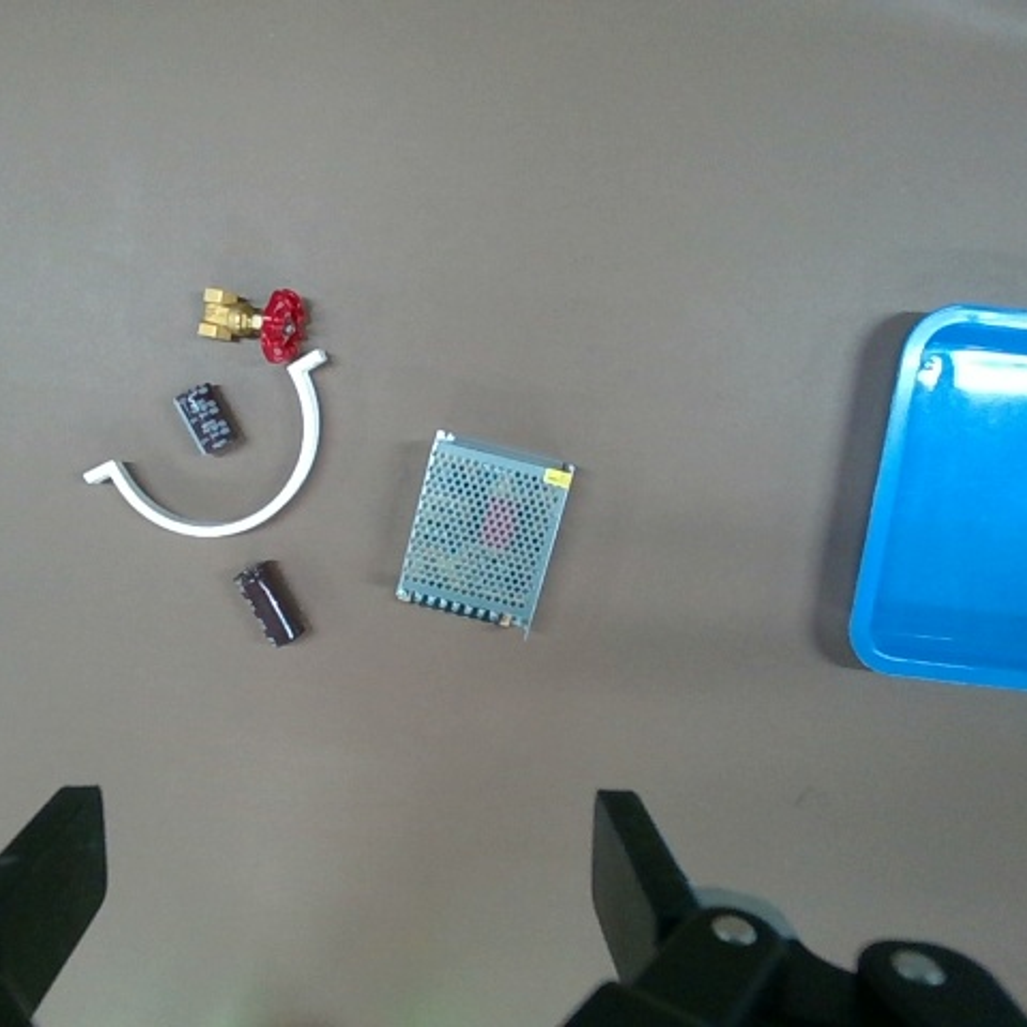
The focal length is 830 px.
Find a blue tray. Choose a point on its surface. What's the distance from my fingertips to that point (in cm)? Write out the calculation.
Where the fingertips would meet: pixel (348, 835), depth ≈ 16.4 cm
Blue tray: pixel (966, 593), depth ≈ 61.5 cm
Ahead = object depth - fingertip depth = 61.5 - 16.4 = 45.1 cm
Right of the fingertips ≈ 43.4 cm
Down from the fingertips ≈ -0.9 cm
Distance = √(ahead² + right² + down²) = √(45.1² + 43.4² + (-0.9)²) = 62.6 cm
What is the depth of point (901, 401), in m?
0.568
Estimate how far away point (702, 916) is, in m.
0.110
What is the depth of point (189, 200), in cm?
60.0
